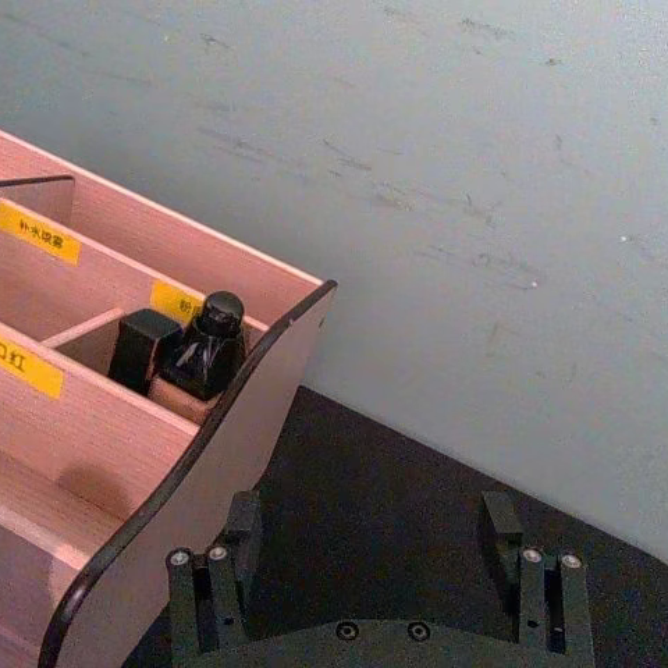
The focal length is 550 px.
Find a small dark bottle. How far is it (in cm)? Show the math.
Position in the image: (208, 358)
Edges: (186, 390), (240, 302)
Span in pixels = sqrt((240 - 186)**2 + (390 - 302)**2) = 103 px
Physical span ~ 4.1 cm
Distance from the camera = focal length * physical span / span in pixels = 550 * 4.1 / 103 = 21.9 cm
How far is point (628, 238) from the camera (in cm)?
35.7
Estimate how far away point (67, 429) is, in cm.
22.0
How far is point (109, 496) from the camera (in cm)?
22.7
